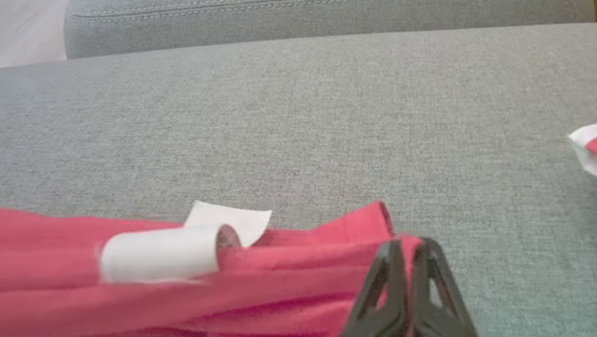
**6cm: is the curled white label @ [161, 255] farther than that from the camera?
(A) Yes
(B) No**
A

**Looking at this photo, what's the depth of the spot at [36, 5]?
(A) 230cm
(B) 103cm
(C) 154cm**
C

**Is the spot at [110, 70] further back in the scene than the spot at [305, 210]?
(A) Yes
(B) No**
A

